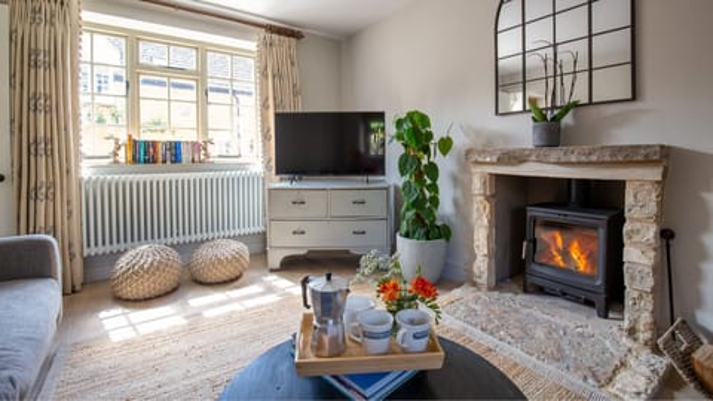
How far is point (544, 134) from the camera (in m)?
2.262
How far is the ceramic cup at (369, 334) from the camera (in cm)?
98.7
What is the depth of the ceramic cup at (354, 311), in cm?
112.2
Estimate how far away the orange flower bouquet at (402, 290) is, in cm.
112.0
